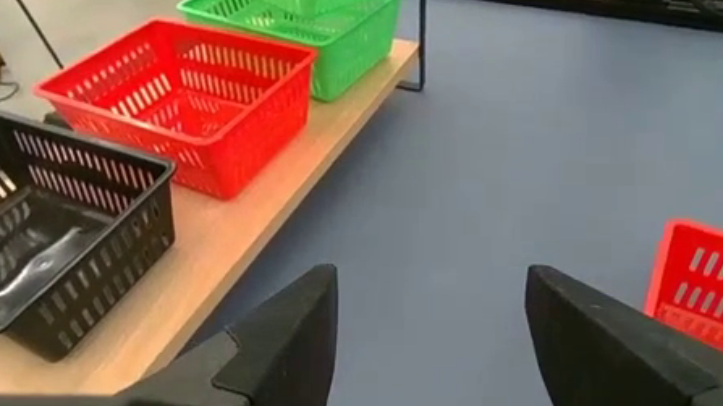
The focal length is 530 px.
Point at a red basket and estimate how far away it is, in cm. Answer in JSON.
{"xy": [177, 96], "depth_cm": 41.8}
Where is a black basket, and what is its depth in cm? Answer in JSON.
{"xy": [15, 228], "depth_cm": 32.4}
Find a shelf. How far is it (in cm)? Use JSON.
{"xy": [199, 285], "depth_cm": 28.2}
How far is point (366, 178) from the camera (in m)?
0.41
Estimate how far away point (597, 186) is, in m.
0.39
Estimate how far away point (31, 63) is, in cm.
248.5
